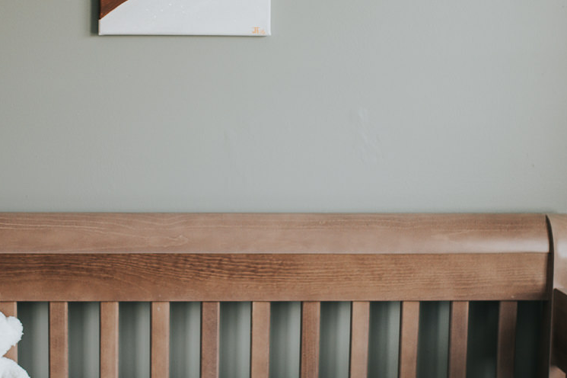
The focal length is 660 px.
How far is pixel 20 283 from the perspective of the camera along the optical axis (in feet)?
4.56

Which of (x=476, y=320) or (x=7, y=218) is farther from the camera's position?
(x=476, y=320)

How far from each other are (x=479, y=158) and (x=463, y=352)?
17.4 inches

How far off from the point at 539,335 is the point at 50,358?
44.4 inches

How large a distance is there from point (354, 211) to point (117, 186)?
1.81ft

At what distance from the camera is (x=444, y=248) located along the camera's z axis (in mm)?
1526

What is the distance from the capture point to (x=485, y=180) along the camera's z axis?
1623mm

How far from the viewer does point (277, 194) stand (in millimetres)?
1550

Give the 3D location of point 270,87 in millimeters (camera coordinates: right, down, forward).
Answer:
(-33, -233, 1525)

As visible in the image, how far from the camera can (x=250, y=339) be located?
1579mm

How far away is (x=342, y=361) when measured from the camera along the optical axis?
1617 mm

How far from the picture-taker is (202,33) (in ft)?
4.82

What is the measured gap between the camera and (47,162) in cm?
146

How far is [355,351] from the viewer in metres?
1.54

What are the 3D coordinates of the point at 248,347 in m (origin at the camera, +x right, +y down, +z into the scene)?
(-0.09, 0.38, 1.59)

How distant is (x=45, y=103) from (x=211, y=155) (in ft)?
1.31

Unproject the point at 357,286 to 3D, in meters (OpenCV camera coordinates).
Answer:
(0.16, 0.21, 1.50)

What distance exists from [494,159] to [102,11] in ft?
3.15

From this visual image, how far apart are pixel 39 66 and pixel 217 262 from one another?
0.60 metres
